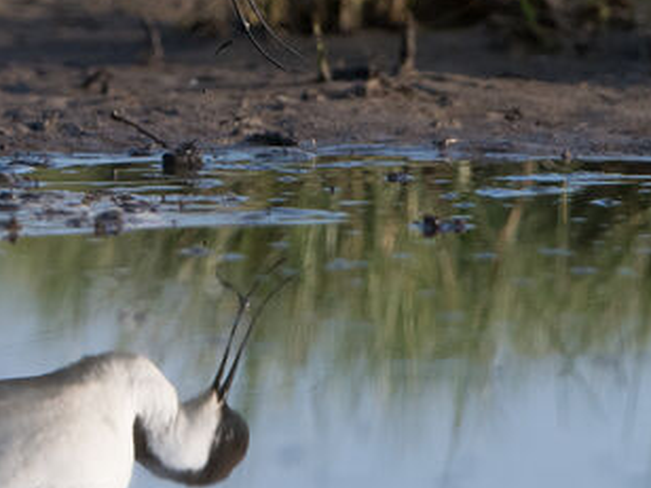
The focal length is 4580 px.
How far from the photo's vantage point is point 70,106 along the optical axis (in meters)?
13.3

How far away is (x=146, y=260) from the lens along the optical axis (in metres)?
9.45

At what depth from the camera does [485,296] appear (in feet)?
28.8

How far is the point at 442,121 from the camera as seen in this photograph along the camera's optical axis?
42.4ft

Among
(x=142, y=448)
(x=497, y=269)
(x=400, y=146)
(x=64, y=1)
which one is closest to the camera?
(x=142, y=448)

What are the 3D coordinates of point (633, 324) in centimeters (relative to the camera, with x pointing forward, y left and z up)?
(840, -56, -15)

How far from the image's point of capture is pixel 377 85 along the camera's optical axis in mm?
13293

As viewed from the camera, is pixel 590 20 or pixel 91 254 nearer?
pixel 91 254

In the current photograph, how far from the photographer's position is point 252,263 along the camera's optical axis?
30.9 ft

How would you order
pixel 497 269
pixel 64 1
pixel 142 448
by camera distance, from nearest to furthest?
pixel 142 448 → pixel 497 269 → pixel 64 1

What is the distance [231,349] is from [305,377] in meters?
0.34

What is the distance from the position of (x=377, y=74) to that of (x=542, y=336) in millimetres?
5358

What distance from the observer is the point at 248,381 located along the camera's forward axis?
7.74 m

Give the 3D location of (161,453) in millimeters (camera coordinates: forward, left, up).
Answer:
(7100, 254, -324)

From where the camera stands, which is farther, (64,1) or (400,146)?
(64,1)

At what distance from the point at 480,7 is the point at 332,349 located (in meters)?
6.78

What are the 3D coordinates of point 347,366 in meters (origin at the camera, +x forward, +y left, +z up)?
(7.84, -0.04, -0.21)

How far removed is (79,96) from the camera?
13.6 m

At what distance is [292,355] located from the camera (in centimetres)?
799

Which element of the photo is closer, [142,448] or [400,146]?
[142,448]

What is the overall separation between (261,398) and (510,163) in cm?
445

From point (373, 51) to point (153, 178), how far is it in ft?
10.2

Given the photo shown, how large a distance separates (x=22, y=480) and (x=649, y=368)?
1.46 metres
